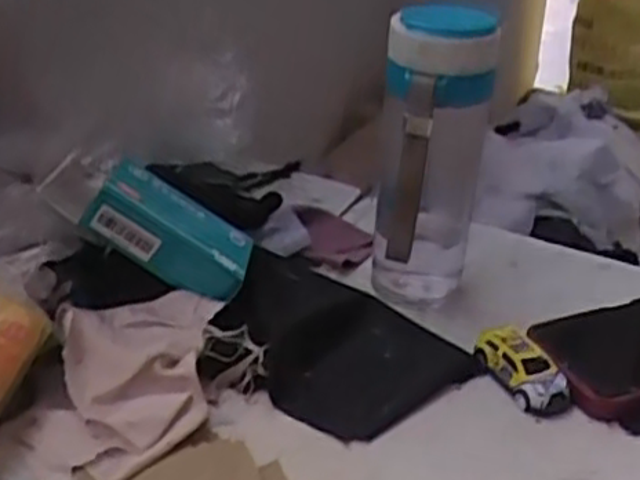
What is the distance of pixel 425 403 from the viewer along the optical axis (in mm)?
482

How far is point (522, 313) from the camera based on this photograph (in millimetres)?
610

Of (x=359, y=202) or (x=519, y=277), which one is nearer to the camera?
(x=519, y=277)

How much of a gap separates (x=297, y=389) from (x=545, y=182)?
2.955 feet

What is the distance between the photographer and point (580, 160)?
133.9 cm

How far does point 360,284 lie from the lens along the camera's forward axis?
57.9 centimetres

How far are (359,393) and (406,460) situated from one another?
6.2 centimetres

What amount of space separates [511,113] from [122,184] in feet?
3.825

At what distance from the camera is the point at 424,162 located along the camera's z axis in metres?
0.517

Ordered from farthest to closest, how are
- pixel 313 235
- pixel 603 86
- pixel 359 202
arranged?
pixel 603 86
pixel 359 202
pixel 313 235

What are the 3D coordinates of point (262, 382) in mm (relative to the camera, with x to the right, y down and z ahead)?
(-32, 79, 478)

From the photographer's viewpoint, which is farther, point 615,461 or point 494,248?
point 494,248

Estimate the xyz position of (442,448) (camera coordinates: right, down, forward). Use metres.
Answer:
(0.064, 0.109, 0.448)

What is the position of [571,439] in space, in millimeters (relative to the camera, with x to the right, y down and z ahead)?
(136, 108, 462)

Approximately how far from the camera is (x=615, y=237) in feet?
4.587

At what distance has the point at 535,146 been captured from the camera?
4.530 feet

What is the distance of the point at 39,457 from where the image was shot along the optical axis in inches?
17.09

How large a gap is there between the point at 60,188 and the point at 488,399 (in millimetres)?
282

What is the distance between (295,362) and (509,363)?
0.122 meters

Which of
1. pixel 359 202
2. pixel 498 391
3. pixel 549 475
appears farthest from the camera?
pixel 359 202

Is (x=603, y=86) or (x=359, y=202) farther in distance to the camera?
(x=603, y=86)

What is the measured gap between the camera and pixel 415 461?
440mm

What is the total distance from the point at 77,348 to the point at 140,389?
0.147 ft
